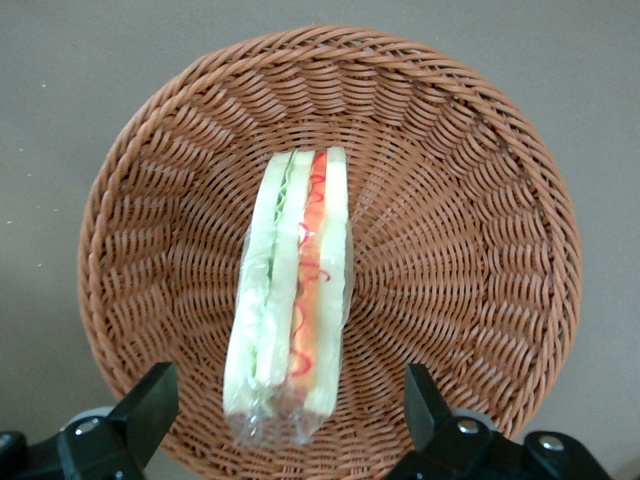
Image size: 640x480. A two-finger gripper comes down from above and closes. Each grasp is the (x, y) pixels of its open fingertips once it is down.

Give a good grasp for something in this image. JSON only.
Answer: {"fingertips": [[204, 326], [375, 336]]}

